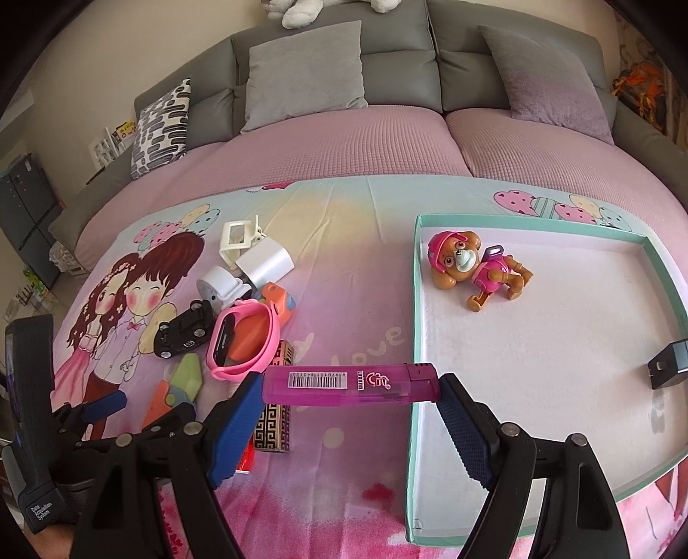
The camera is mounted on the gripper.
**The spot at (490, 242) is how far from the camera? [m] A rough figure will do.**
roughly 0.21 metres

**What depth would a depth sensor at the camera report for the spot at (363, 215)? [m] A rough figure will do.**
roughly 0.27 metres

**what is distance between the spot at (317, 258) and the spot at (157, 339)
[m] A rough figure will do.**
roughly 0.18 metres

**How far from the camera would you say the spot at (317, 258) is? [m] A rough figure will do.**
roughly 0.25 metres

**How far is the spot at (363, 215) from the spot at (225, 345)? [m] A rough figure will do.**
roughly 0.19 metres

**Where along the depth axis is the spot at (326, 149), counting from the camera? [m] A rough figure will do.**
roughly 0.43 metres

**Give me the depth of the spot at (225, 345). [m] A rough figure will do.**
roughly 0.18 metres

**Farther one, the spot at (157, 339) or the spot at (225, 471)?**
the spot at (157, 339)

